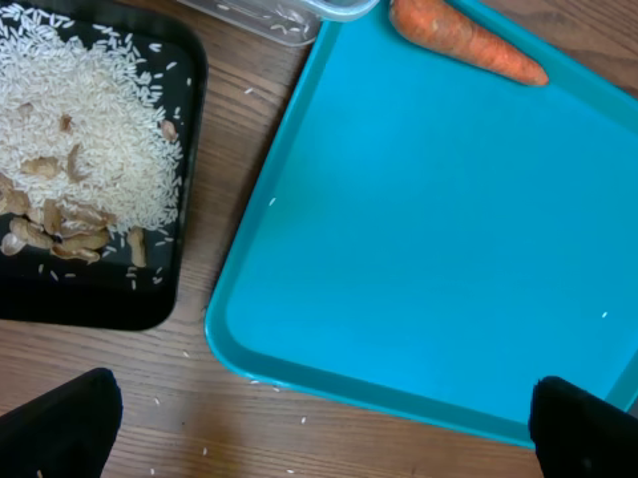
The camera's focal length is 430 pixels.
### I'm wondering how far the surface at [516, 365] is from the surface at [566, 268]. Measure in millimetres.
Approximately 98mm.

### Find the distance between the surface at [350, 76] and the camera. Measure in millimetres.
I'd estimate 284mm.

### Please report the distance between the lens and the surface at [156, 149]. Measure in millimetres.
Maybe 276mm.

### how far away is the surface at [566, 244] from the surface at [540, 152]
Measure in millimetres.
Looks like 86mm.

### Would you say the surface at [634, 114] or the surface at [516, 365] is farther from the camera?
Farther: the surface at [516, 365]

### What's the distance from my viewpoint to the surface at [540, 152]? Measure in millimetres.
Maybe 324mm.

